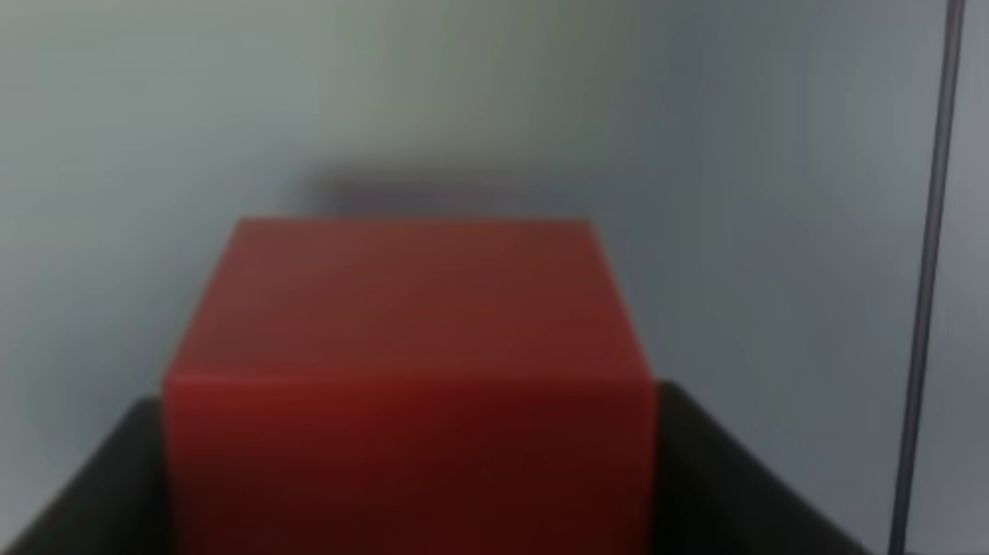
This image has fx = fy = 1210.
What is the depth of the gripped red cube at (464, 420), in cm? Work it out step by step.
Actual size ≈ 4.2 cm
Edges: (166, 420), (653, 420)
Apparent size = 653 − 166 = 487 px
Distance = focal length × actual size ÷ apparent size = 1210 × 4.2 ÷ 487 = 10.4 cm
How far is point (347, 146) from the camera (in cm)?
15.1
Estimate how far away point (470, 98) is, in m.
0.15
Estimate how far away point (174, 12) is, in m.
0.14
